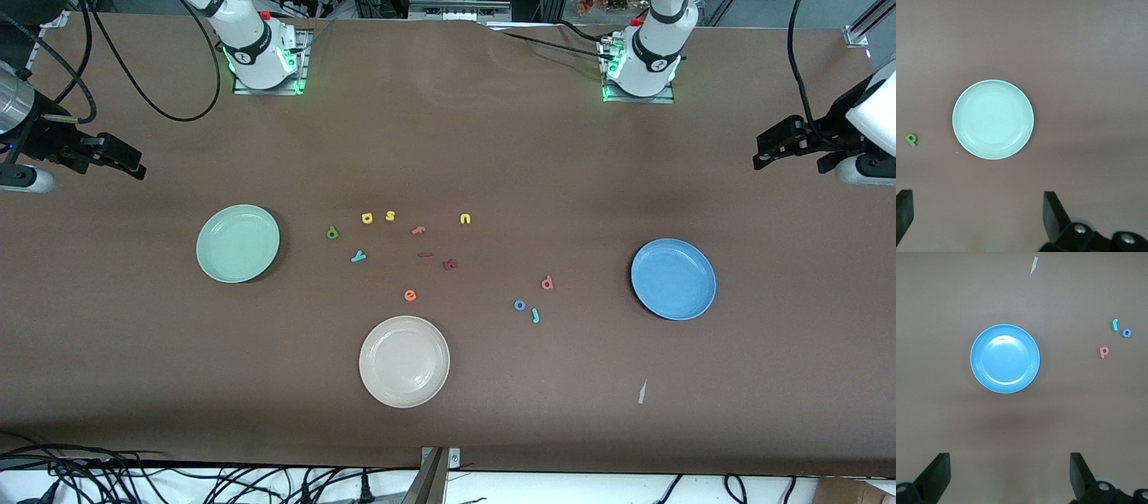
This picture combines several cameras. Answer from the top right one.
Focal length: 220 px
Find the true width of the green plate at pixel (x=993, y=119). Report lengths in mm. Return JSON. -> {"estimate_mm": 200}
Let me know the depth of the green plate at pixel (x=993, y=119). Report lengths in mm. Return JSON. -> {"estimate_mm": 560}
